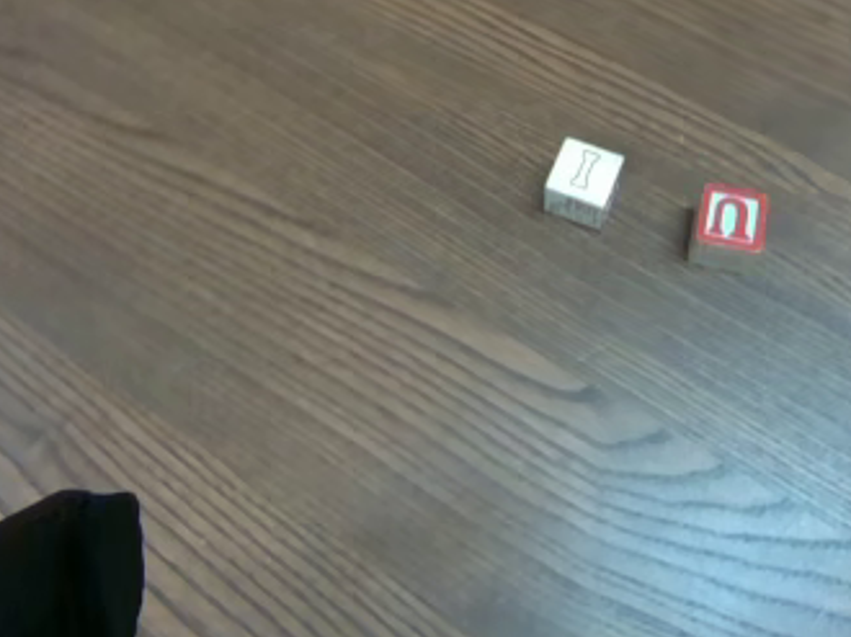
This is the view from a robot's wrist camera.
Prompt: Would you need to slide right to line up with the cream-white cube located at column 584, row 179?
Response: Yes

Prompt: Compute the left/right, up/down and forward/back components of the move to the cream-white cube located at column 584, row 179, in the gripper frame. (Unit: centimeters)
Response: 3 to the right, 7 down, 30 forward

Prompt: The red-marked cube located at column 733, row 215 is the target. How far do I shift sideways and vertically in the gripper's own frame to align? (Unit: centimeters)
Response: 10 to the right, 9 down

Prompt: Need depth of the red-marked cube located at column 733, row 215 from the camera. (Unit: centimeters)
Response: 39

